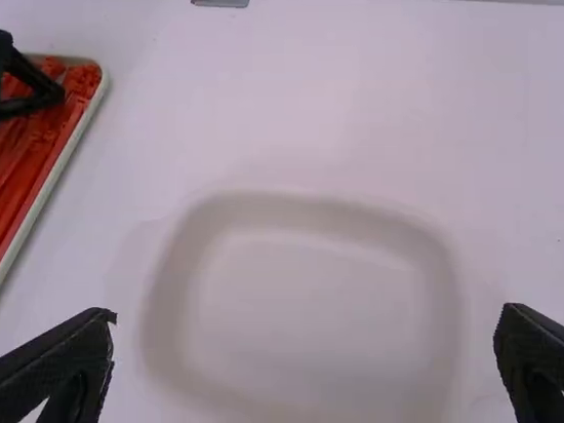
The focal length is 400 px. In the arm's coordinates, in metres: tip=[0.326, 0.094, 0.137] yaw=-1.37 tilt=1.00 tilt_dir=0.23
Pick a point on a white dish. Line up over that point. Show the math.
White dish: at (303, 291)
Where the gripper would land: (324, 387)
Error right in the image ≈ -0.013 m
Error up in the image ≈ 0.059 m
Image right, in the arm's axes = (cos(yaw), sin(yaw)) = (cos(-1.37), sin(-1.37)) = (0.199, -0.980)
Image up, in the arm's axes = (-sin(yaw), cos(yaw)) = (0.980, 0.199)
Move = error right × image right + error up × image up = -0.013 × (0.199, -0.980) + 0.059 × (0.980, 0.199) = (0.055, 0.024) m
Goal = tip + move = (0.326, 0.094) + (0.055, 0.024) = (0.381, 0.118) m
Distance to move = √(0.055² + 0.024²) = 0.060 m
Already lined up (within 0.02 m)? 0.060 ≥ 0.02, so no
